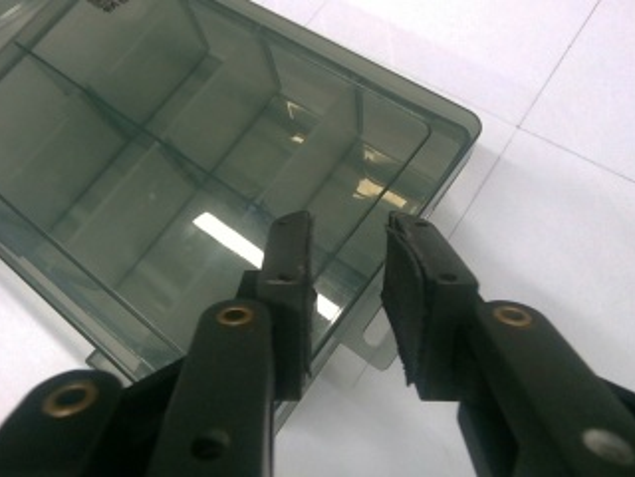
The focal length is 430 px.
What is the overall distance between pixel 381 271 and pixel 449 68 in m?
0.12

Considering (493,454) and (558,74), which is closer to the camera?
(493,454)

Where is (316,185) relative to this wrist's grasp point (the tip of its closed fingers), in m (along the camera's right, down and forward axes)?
(-0.009, -0.030, 0.079)

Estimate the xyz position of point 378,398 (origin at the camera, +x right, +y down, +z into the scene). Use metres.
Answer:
(0.023, 0.062, 0.166)

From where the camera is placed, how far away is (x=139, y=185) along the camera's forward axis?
169mm

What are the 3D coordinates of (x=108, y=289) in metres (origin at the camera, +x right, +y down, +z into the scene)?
(-0.091, 0.022, 0.187)

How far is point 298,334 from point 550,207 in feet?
0.49

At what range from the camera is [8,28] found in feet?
0.61

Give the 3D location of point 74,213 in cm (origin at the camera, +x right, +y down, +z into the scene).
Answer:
(-11.7, -1.2, 20.6)

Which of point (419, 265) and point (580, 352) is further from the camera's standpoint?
point (580, 352)

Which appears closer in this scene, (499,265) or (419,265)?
(419,265)

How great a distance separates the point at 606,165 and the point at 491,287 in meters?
0.07

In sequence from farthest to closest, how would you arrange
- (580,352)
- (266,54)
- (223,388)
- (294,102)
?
(294,102)
(266,54)
(580,352)
(223,388)

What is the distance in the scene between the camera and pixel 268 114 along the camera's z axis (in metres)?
0.21

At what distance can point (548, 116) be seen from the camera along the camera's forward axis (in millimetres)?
194

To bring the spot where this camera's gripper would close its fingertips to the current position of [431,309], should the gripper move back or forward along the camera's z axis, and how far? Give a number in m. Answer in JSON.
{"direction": "back", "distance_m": 0.035}

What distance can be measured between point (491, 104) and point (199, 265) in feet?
0.50

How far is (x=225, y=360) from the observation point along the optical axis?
6.1cm

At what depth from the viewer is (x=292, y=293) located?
0.07 metres

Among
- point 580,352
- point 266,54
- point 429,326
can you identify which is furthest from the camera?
point 266,54

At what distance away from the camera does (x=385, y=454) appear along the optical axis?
160 millimetres

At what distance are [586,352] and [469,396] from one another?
0.391 ft

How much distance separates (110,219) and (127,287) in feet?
0.13

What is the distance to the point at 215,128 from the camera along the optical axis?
0.19 meters

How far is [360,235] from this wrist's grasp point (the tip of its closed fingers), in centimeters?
7.4

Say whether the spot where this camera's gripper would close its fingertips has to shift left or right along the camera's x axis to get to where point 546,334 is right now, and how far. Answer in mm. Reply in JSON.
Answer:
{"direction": "right", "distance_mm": 27}

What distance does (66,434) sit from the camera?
5.1 centimetres
